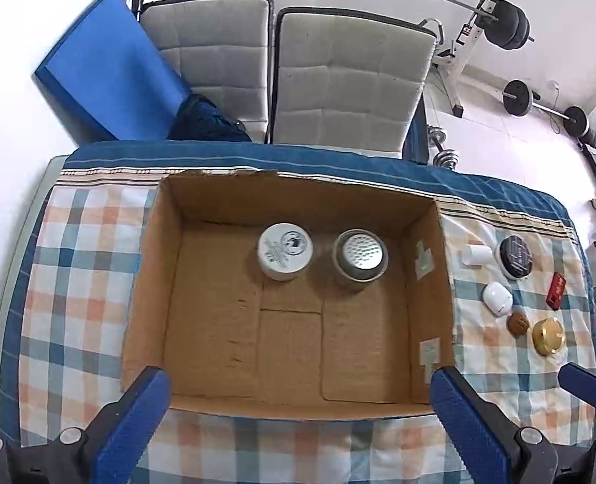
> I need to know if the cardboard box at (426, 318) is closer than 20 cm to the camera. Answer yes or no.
No
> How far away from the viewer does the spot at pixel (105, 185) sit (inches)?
Close to 18.3 in.
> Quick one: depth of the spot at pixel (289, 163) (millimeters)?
Around 506 mm.
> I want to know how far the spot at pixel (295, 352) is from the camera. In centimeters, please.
It's 38.9 cm away.
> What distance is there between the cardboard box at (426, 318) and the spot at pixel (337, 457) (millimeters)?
Roughly 214 mm in a straight line.
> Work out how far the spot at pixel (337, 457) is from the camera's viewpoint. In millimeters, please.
Looks like 334 mm.
